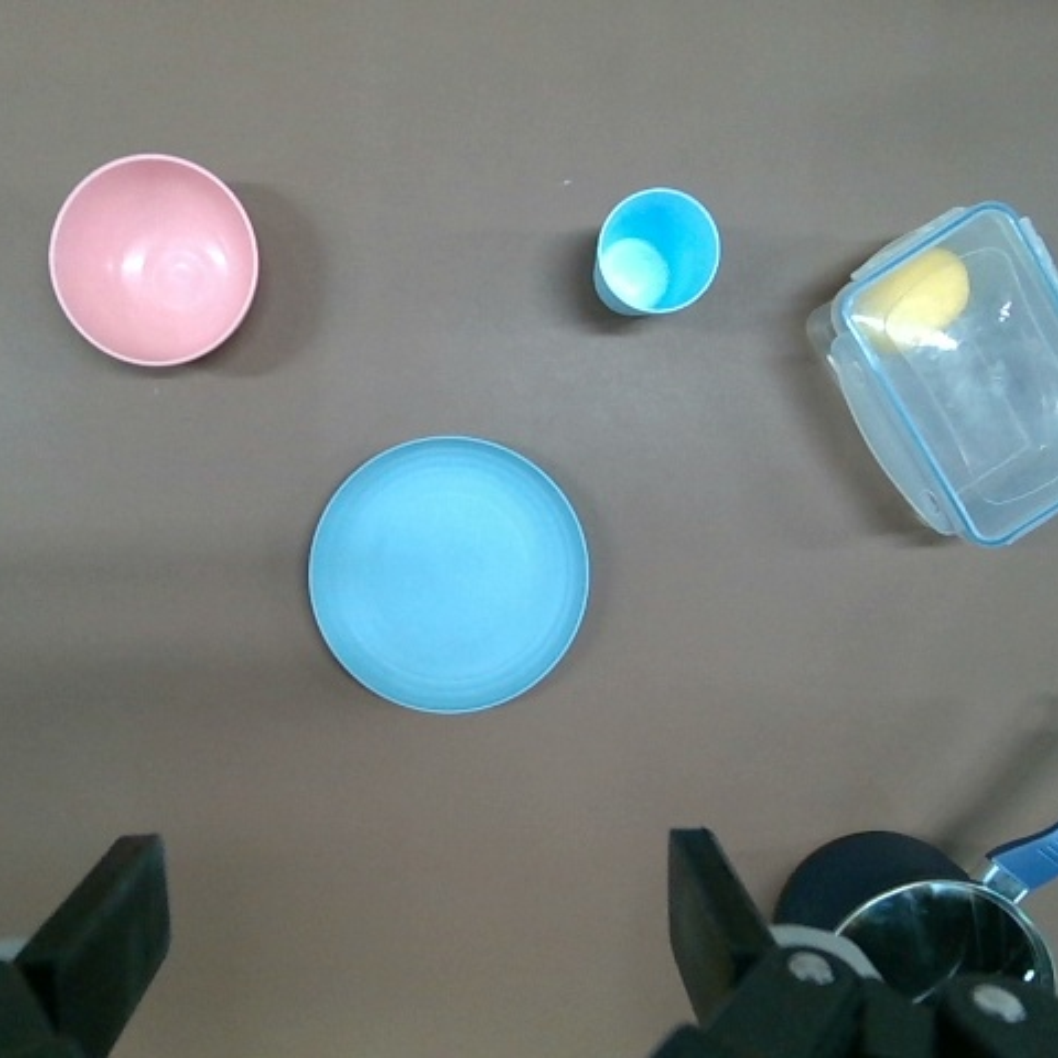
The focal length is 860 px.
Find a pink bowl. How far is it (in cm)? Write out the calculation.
Pixel: (155, 258)
Edge pixels: (49, 260), (258, 260)
Size in pixels = 258 - 49 = 209 px
Real size ≈ 13.4 cm
Distance = focal length × real size / size in pixels = 860 × 13.4 / 209 = 55.1 cm
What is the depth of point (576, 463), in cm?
62.2
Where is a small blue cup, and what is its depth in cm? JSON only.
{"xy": [655, 252], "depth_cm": 57.9}
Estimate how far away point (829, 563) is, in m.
0.632
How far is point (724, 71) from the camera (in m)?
0.596
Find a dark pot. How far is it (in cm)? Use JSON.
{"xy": [913, 926], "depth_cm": 56.8}
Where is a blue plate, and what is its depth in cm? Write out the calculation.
Pixel: (448, 574)
Edge pixels: (307, 575), (589, 575)
Size in pixels = 589 - 307 = 282 px
Real size ≈ 20.4 cm
Distance = focal length × real size / size in pixels = 860 × 20.4 / 282 = 62.2 cm
